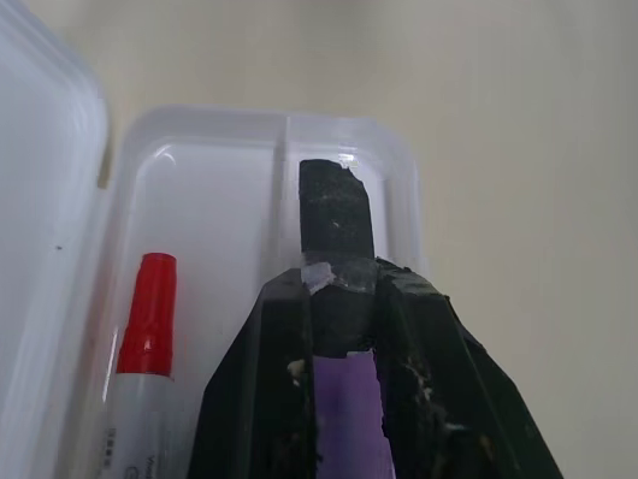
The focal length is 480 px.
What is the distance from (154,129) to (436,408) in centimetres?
13.2

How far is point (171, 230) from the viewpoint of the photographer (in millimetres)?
145

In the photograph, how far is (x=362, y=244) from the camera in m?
0.092

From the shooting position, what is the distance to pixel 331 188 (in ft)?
0.332

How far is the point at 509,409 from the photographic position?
6.3 centimetres

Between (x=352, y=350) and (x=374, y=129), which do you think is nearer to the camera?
(x=352, y=350)

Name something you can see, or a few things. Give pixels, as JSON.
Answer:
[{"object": "dark purple cap", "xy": [343, 430]}]

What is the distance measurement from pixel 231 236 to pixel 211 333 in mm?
31

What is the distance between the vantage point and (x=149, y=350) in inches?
4.77

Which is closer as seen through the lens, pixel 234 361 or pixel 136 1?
pixel 234 361

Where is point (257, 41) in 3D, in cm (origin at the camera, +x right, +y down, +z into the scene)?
(-2.4, -7.6, 18.1)

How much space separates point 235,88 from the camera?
17.0cm

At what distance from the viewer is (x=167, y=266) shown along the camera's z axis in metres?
0.133

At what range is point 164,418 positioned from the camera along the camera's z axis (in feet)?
0.396

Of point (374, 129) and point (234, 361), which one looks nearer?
point (234, 361)

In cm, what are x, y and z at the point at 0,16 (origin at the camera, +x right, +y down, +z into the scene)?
(-7.7, -5.5, 11.1)

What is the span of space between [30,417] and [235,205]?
0.079 meters

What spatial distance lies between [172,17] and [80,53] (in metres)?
0.038
